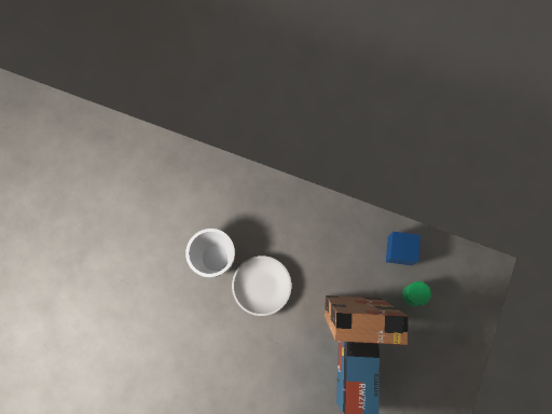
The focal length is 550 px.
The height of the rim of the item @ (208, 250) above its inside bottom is 62 mm.
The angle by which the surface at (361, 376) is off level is 0 deg.
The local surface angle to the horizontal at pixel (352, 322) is 10 deg.
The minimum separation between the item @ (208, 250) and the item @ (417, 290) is 277 mm.
